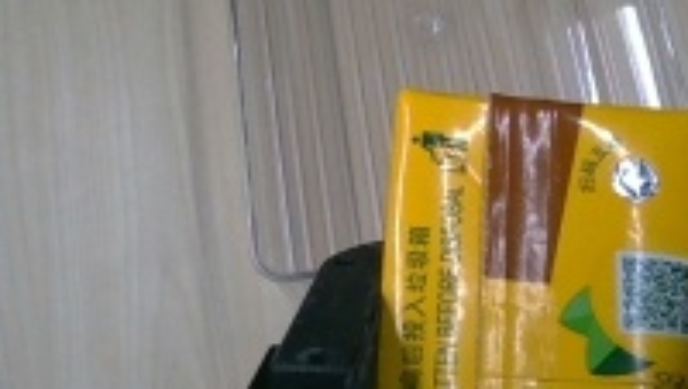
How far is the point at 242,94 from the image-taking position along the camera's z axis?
34.8 centimetres

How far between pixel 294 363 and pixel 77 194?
28.7cm

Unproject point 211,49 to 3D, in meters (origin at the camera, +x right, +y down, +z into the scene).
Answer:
(-0.058, -0.065, 0.356)

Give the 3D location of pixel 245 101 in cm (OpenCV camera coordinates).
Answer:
(-4.2, -4.1, 34.7)

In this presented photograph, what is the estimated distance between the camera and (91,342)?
317 millimetres

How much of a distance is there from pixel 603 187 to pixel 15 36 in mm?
336

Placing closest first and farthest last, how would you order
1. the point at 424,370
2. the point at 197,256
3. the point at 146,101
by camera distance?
the point at 424,370
the point at 197,256
the point at 146,101

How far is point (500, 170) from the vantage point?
8.8 cm

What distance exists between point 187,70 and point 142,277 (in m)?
0.095

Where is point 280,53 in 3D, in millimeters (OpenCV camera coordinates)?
(-27, -64, 354)

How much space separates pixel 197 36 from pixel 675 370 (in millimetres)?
312

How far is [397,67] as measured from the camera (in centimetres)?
34.8

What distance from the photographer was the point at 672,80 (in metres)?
0.338

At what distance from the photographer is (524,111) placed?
0.090 m

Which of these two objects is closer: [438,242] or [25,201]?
[438,242]

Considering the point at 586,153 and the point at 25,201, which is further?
the point at 25,201

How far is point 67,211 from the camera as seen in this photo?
336 mm

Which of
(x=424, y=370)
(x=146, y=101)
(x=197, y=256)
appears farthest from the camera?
(x=146, y=101)

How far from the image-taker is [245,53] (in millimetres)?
354

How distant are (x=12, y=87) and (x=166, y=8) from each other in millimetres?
75

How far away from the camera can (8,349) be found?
319 mm
